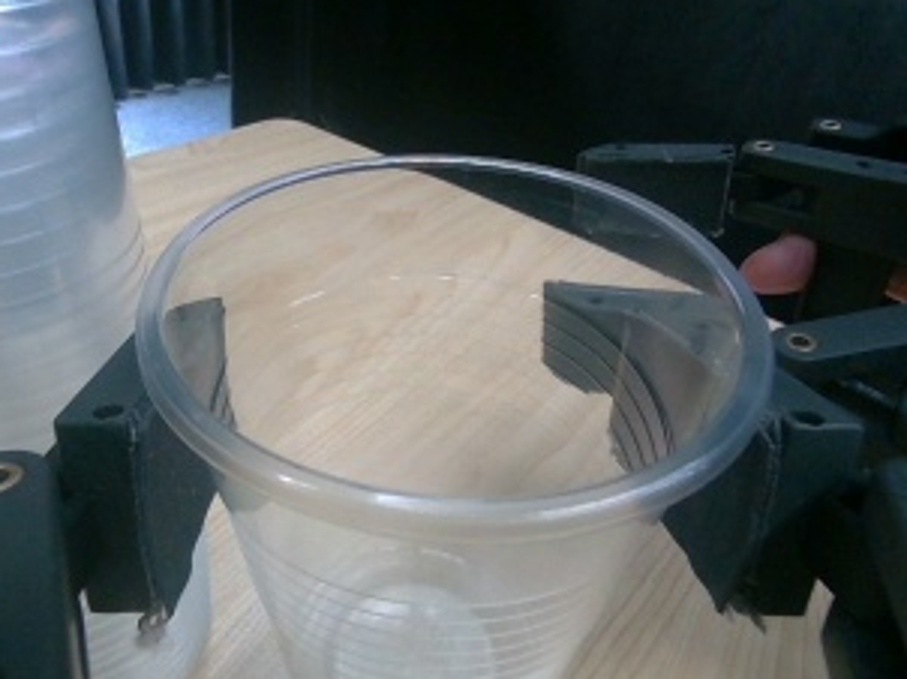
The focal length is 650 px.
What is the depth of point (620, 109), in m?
1.11
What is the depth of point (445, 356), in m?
0.15
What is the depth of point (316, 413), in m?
0.16
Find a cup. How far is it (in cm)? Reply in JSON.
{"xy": [497, 377], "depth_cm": 15.2}
